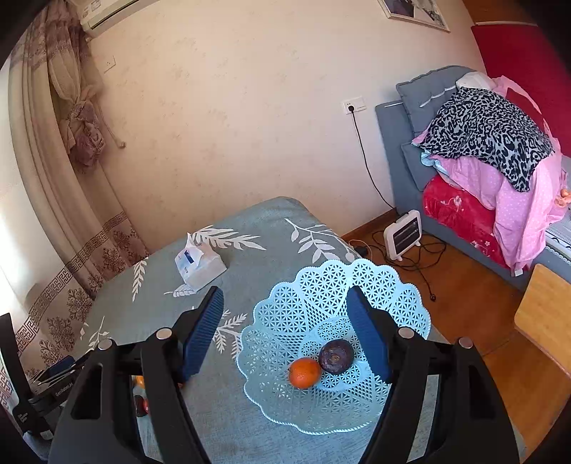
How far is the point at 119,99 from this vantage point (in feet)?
2.56

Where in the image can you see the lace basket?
[321,286]

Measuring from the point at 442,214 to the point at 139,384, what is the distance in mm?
1499

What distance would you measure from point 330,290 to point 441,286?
40.89 inches

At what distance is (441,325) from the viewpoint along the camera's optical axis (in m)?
0.77

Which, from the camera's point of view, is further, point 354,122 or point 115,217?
point 354,122

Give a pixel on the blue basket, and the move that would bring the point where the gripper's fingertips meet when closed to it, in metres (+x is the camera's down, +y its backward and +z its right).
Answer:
(285, 296), offset (0.049, -0.165, 0.003)

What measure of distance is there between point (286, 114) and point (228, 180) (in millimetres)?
498

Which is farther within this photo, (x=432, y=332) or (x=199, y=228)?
(x=199, y=228)

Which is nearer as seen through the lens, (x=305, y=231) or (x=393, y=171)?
(x=305, y=231)

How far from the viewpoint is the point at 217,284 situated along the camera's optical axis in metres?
0.43

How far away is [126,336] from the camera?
371mm

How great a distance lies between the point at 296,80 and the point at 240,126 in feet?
1.41

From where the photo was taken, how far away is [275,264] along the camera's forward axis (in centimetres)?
42.2

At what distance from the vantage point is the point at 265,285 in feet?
1.26

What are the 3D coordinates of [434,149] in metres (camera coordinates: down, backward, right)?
(-0.501, -0.994, 0.890)

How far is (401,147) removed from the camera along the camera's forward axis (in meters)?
1.19

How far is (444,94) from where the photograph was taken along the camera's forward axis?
1.00 meters

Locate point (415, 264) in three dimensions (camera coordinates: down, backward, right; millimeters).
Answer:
(181, -1136, 791)
